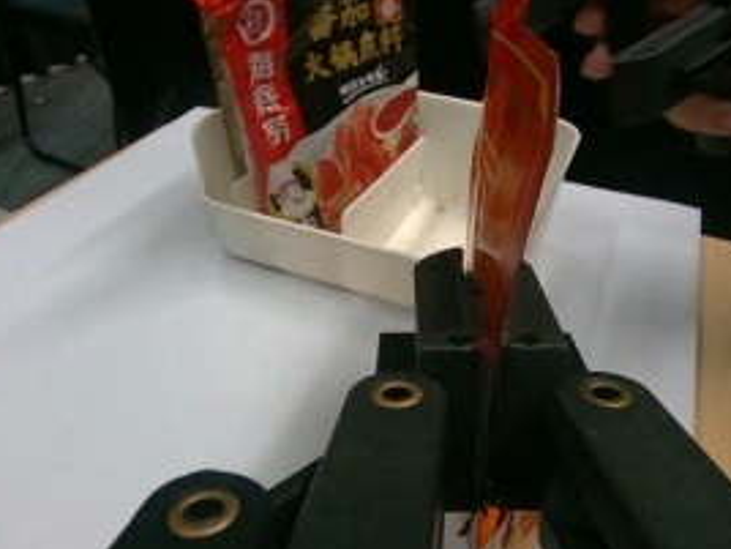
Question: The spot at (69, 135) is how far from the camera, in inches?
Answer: 75.7 in

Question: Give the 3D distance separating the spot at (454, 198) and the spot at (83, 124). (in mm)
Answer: 1857 mm

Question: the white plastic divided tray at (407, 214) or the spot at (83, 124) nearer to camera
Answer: the white plastic divided tray at (407, 214)

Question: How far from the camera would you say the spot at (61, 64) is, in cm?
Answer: 236.3 cm

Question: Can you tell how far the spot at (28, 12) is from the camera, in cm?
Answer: 156.2 cm

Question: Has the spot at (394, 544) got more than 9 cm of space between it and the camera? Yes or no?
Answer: no

